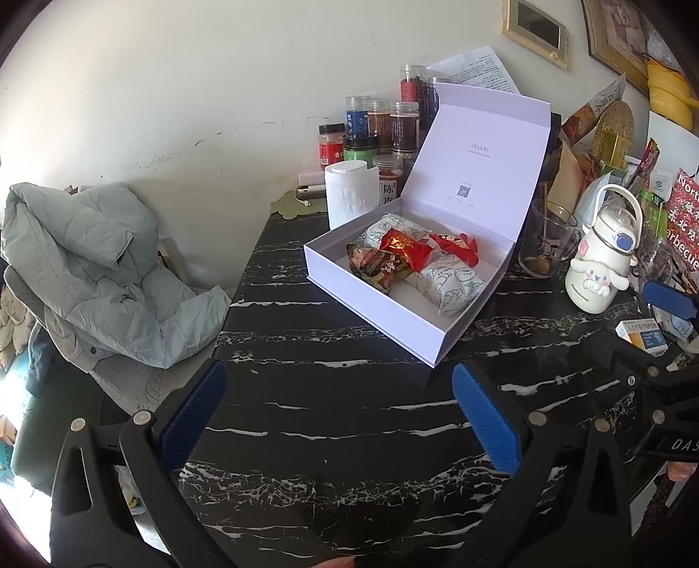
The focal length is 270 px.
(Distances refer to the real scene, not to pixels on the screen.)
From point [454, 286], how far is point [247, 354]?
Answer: Somewhere around 25.9 cm.
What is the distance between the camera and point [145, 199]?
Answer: That's 66.6 cm.
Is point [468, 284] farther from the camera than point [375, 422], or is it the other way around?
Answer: I think point [468, 284].
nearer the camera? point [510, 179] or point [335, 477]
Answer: That would be point [335, 477].
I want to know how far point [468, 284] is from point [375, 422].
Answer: roughly 19.0 cm
